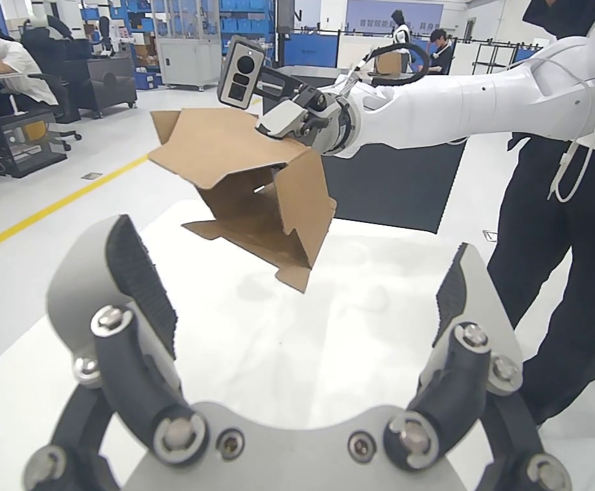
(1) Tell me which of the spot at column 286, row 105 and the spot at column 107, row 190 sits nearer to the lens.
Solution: spot at column 286, row 105
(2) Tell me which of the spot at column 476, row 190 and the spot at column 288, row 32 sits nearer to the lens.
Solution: spot at column 476, row 190
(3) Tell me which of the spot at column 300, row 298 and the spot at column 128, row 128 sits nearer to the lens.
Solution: spot at column 300, row 298
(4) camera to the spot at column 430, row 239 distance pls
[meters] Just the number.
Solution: 0.62
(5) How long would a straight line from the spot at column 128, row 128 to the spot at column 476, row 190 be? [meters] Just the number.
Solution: 3.69
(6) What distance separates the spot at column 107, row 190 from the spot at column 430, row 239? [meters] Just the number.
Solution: 2.30
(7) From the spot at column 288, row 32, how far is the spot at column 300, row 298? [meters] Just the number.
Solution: 6.94
